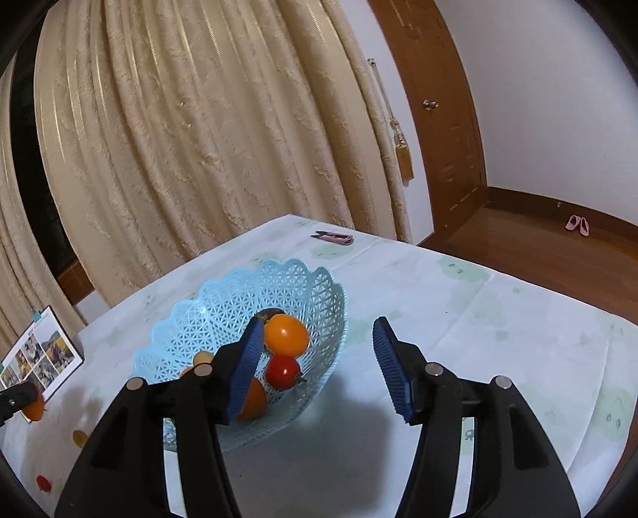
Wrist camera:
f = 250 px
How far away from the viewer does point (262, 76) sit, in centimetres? ~60.5 centimetres
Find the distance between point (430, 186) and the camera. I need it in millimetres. ~1336 millimetres
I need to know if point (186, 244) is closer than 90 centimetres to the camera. Yes
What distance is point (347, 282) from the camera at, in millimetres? ~287 millimetres
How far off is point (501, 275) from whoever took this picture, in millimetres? ~201 millimetres
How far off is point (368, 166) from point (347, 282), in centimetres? ~70.5 centimetres
